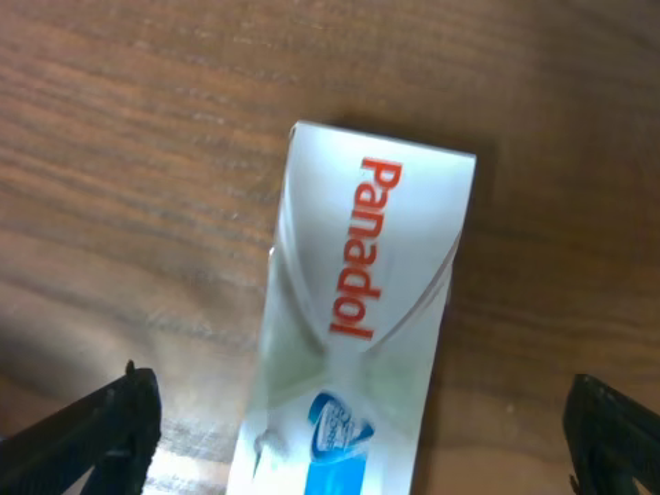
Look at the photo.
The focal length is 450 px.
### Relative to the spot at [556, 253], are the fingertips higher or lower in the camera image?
lower

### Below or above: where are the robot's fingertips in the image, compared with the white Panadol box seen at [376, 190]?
below

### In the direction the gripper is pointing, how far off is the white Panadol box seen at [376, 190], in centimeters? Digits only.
4.1

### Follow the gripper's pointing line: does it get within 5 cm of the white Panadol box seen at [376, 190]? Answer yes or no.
yes

